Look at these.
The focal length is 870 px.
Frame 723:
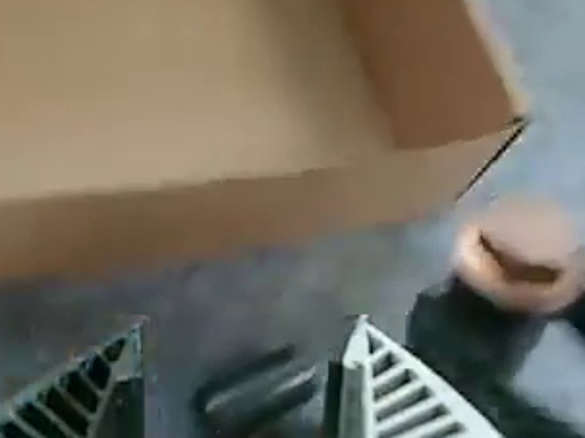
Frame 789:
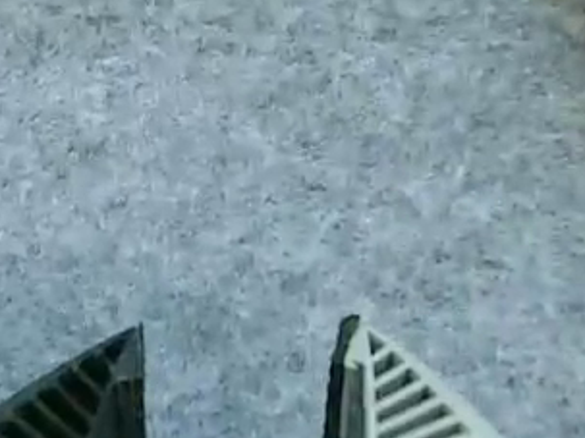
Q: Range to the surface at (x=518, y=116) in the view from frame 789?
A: Roughly 15.5 centimeters.
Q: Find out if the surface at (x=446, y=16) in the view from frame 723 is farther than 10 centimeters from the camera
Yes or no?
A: yes
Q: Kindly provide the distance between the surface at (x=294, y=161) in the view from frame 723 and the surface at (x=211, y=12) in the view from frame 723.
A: They're about 6.9 centimeters apart.
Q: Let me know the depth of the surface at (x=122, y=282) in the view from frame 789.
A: 14.9 centimeters.
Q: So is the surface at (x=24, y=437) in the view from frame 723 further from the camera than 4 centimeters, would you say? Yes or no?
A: yes
